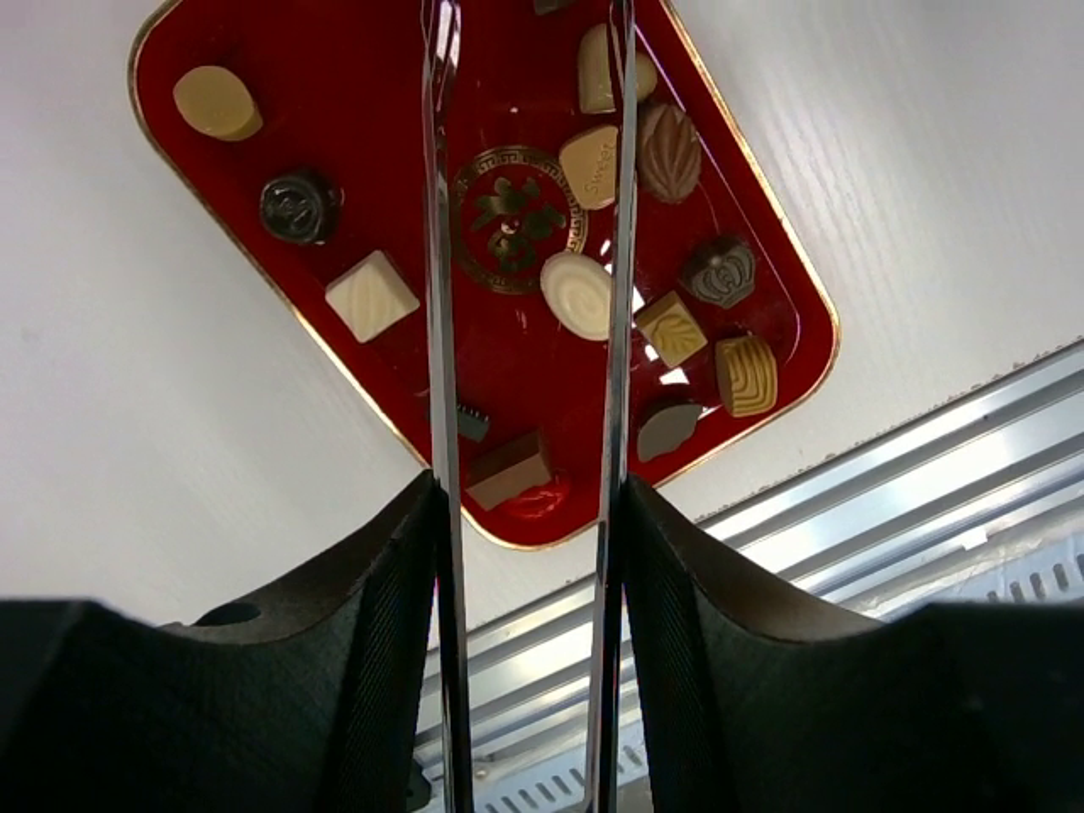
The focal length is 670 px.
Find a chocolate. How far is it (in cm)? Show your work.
Pixel: (668, 148)
Edges: (669, 105), (669, 204)
Apparent span = 204 - 105 = 99 px
True span: about 3.2 cm
Depth = focal length * true span / apparent span = 670 * 3.2 / 99 = 21.7 cm
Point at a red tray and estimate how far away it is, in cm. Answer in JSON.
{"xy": [329, 68], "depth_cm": 23.1}
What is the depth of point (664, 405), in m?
0.27
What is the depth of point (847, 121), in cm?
24.1
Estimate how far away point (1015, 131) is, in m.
0.24
